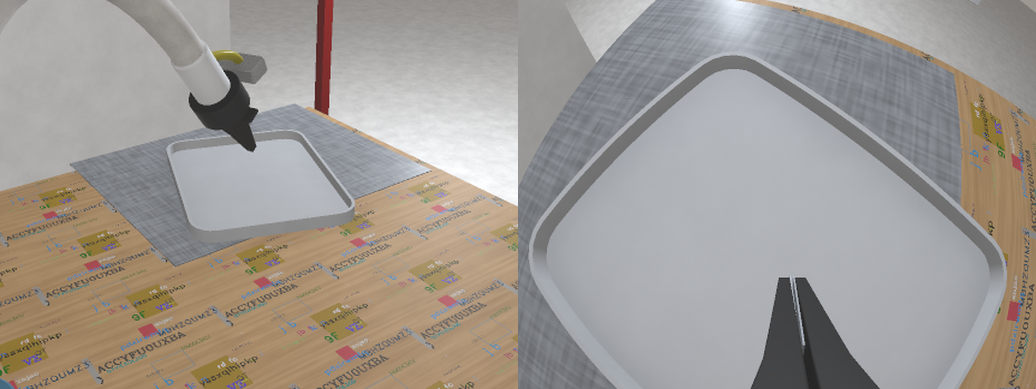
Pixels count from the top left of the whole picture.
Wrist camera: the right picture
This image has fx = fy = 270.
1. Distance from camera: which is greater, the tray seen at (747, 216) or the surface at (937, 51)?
the surface at (937, 51)
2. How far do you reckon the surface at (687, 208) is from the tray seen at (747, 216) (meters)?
0.040 meters
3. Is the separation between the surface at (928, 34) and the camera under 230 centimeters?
yep
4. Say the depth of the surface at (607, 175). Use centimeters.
17.1 centimeters
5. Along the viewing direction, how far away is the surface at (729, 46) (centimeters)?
22.2 centimeters
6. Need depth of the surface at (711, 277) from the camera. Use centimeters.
15.7 centimeters
